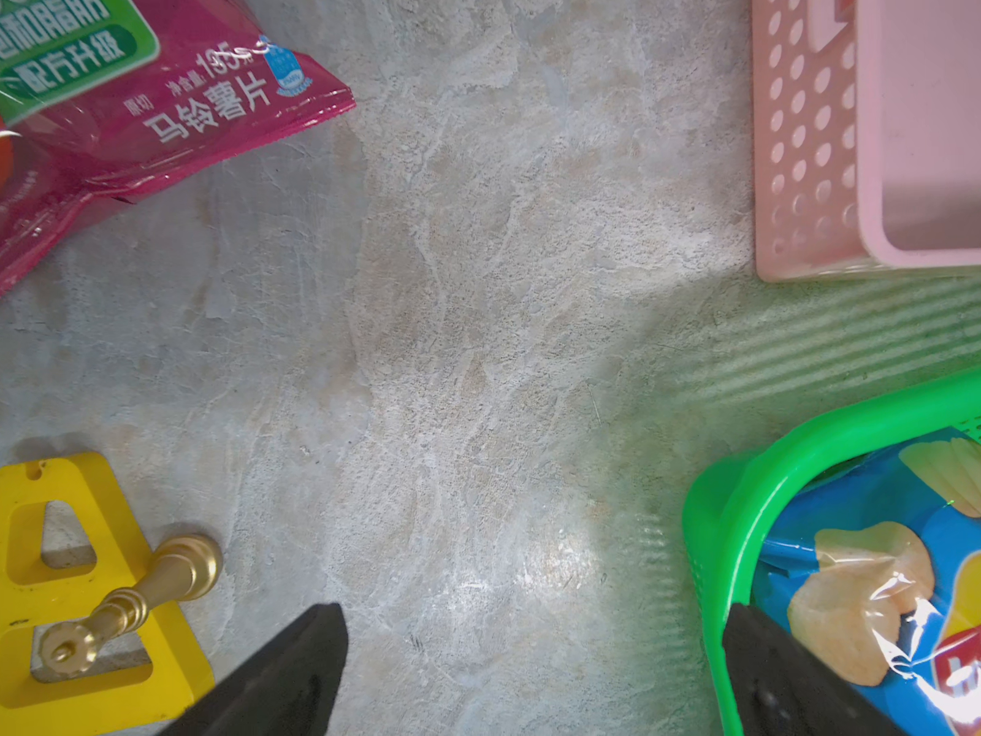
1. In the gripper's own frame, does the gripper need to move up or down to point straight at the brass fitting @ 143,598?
down
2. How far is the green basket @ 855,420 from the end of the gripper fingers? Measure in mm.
126
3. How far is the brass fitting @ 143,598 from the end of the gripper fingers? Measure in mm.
183
